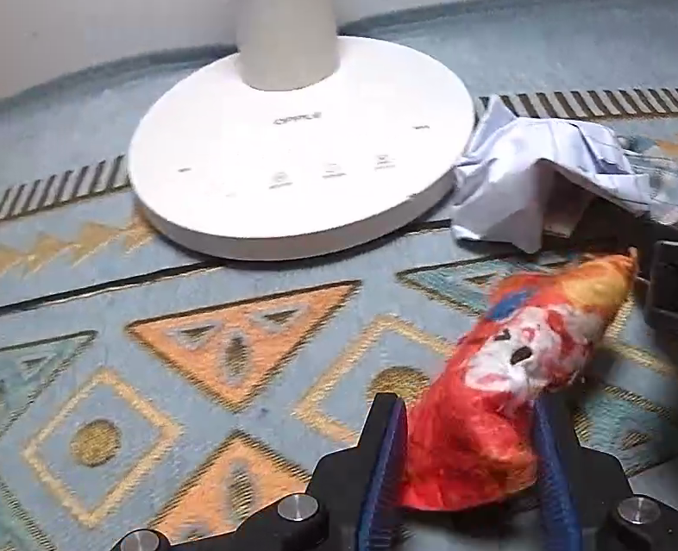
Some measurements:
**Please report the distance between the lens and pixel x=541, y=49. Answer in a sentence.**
Pixel x=541, y=49 sits about 11.3 in away.

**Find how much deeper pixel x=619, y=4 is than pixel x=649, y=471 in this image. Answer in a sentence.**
I'd say 6.3 in.

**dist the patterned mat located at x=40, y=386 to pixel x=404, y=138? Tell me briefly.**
Looks like 6.8 in.

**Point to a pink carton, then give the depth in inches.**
I'd need a view that shows the pink carton, and this one doesn't.

